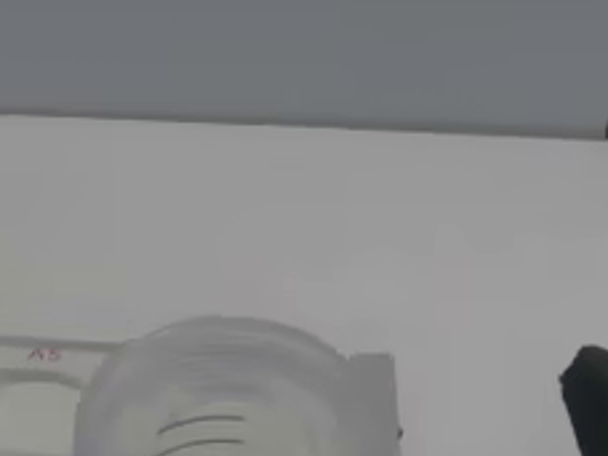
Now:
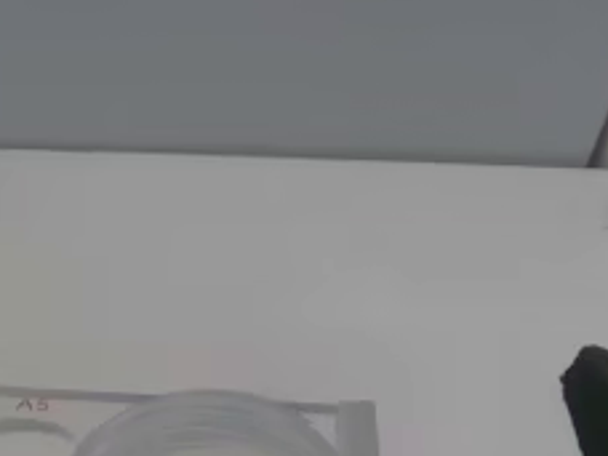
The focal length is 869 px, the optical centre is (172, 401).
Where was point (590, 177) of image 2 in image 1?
[604, 150]
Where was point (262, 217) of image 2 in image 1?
[274, 184]
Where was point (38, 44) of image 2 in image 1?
[50, 4]
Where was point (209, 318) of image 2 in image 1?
[220, 283]
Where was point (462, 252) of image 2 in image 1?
[475, 221]
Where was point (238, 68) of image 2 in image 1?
[252, 32]
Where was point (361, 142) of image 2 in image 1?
[373, 111]
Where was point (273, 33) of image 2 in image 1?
out of view
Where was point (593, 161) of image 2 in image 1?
out of view
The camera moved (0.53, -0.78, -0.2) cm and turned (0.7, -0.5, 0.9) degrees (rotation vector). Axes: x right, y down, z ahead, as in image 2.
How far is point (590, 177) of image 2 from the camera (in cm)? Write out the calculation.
Match in image 1: (604, 150)
Lens distortion: small
Corrected for the turn = (604, 150) rotated by (-0.7, 0.5, -0.9) degrees = (608, 154)
Disparity in y = 154 - 177 = -23 px
Pixels from centre = 154 - 401 = -247 px
Depth = (focal length · move down - pixels from centre · move ahead) / disparity = (869 · (-0.78) - (-247) · (-0.2)) / (-23) = (-677.82 - 49.4) / (-23) = -727.22 / (-23) = 31.6 cm
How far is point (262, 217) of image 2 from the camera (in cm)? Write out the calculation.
Match in image 1: (274, 184)
Lens distortion: small
Corrected for the turn = (274, 184) rotated by (-0.7, 0.5, -0.9) degrees = (278, 193)
Disparity in y = 193 - 217 = -24 px
Pixels from centre = 193 - 401 = -208 px
Depth = (focal length · move down - pixels from centre · move ahead) / disparity = (869 · (-0.78) - (-208) · (-0.2)) / (-24) = (-677.82 - 41.6) / (-24) = -719.42 / (-24) = 30.0 cm
